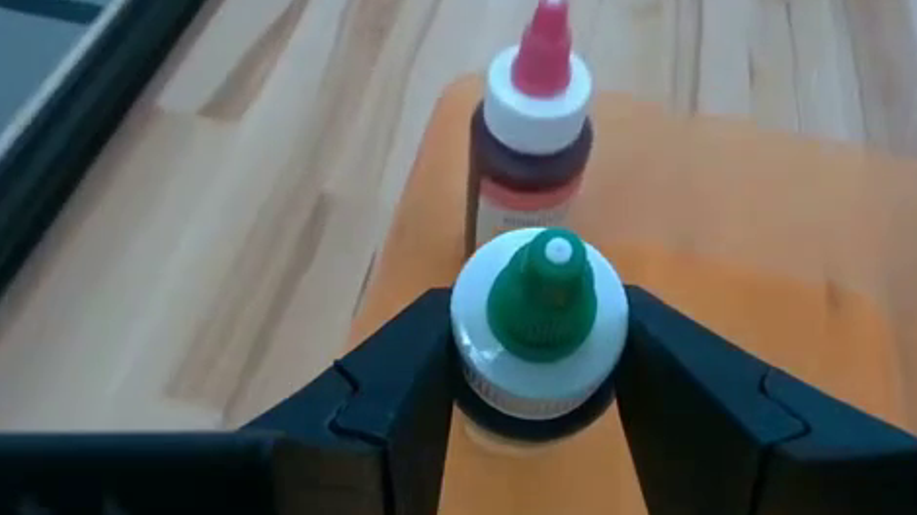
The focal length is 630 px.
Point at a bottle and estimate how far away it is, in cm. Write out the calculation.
Location: (529, 116)
Edge pixels: (471, 120), (589, 127)
Apparent span = √((589 - 471)² + (127 - 120)²) = 118 px
Actual span ≈ 3.2 cm
Distance from the camera = focal length × actual span / apparent span = 630 × 3.2 / 118 = 17.1 cm
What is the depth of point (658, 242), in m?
0.249
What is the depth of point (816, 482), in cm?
5.1
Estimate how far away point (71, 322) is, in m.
0.220
